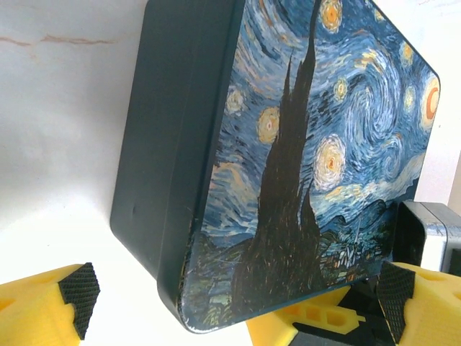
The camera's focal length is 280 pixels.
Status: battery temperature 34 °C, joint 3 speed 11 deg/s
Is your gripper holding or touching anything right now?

It doesn't appear to be holding anything, though I can't tell for sure whether the finger on the right is touching something.

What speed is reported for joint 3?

11 deg/s.

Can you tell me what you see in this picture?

A dark box-shaped object with a swirling, starry night painting on its face sits on a pale surface, with yellow and black gripper parts along the bottom edge.

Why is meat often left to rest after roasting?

Resting helps the meat keep more of its juices when it is cut.

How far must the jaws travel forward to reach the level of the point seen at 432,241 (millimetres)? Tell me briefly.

About 37 mm along the axis.

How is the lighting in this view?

Bright, with a washed-out pale background.

